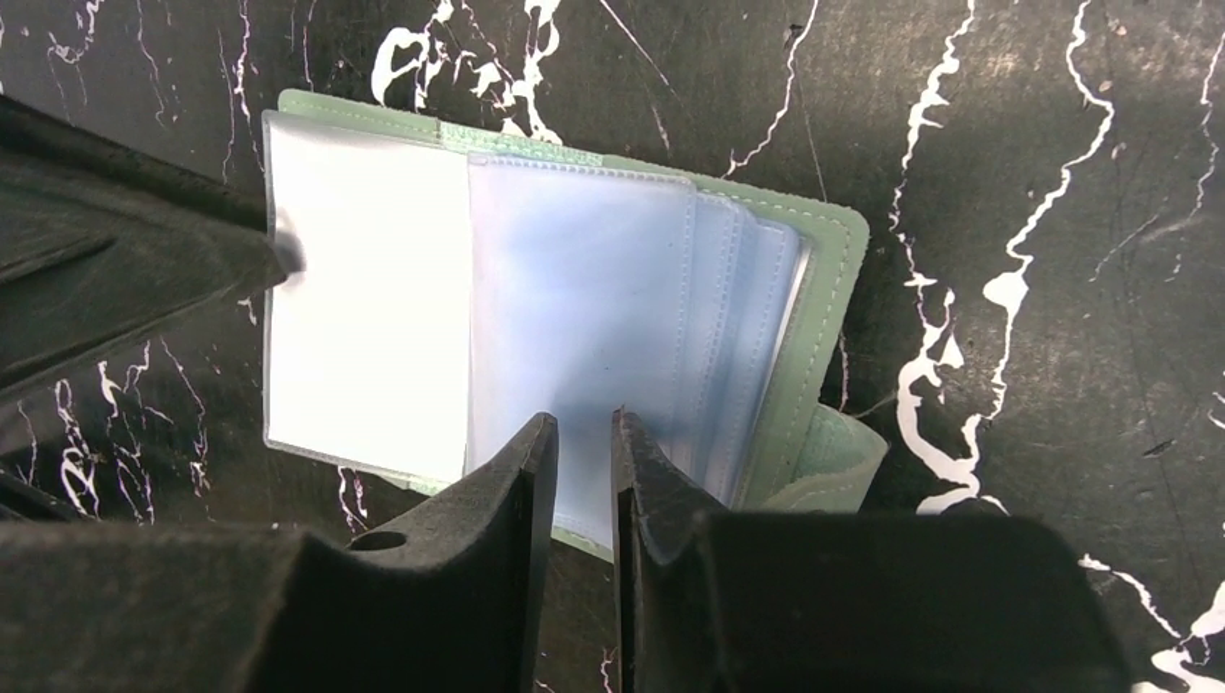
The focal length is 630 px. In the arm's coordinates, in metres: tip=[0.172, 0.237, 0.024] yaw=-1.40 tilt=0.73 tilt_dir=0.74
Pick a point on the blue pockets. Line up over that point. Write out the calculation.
Blue pockets: at (578, 289)
Spot straight below the gripper: (586, 422)
Offset right in the picture ≈ 0.000 m
Offset up in the picture ≈ 0.034 m
Picture right, in the arm's axes = (cos(yaw), sin(yaw)) = (cos(-1.40), sin(-1.40)) = (0.170, -0.985)
Picture up, in the arm's axes = (-sin(yaw), cos(yaw)) = (0.985, 0.170)
Move = offset right * picture right + offset up * picture up = 0.000 * (0.170, -0.985) + 0.034 * (0.985, 0.170) = (0.033, 0.006) m
Target = tip + move = (0.172, 0.237) + (0.033, 0.006) = (0.205, 0.243) m
Length of the move = sqrt(0.033^2 + 0.006^2) = 0.034 m
Lined up to begin with (within 0.02 m)? 0.034 >= 0.02, so no
